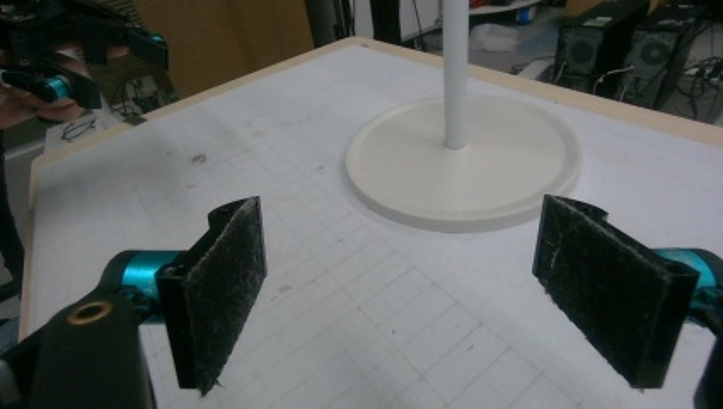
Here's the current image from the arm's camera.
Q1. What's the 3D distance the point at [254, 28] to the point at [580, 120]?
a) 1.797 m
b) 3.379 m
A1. a

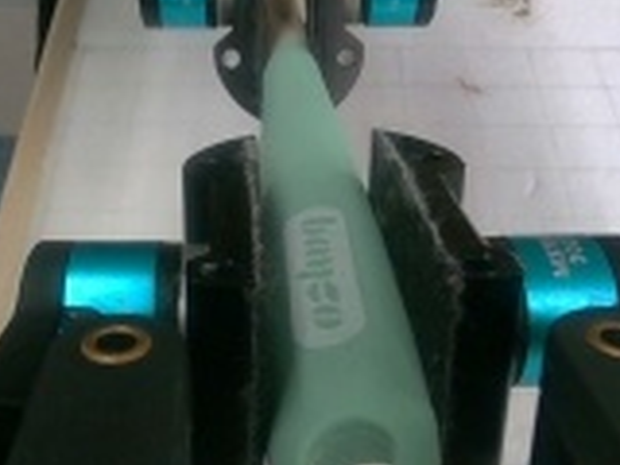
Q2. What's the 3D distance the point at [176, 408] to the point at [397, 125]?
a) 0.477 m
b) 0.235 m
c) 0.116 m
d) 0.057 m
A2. b

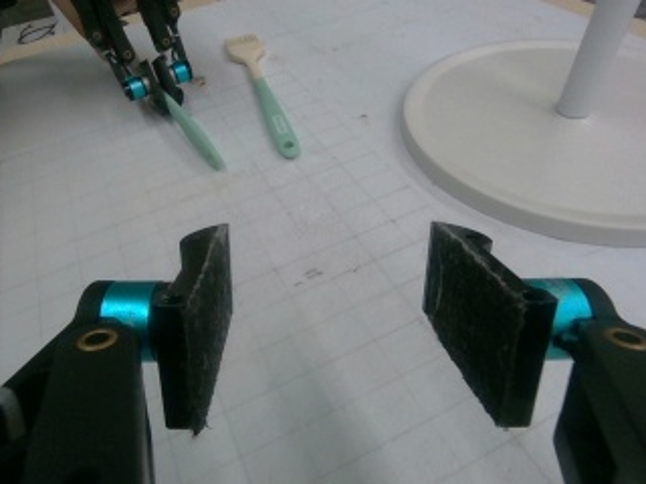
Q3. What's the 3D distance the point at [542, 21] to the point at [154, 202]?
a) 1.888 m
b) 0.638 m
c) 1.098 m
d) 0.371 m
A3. d

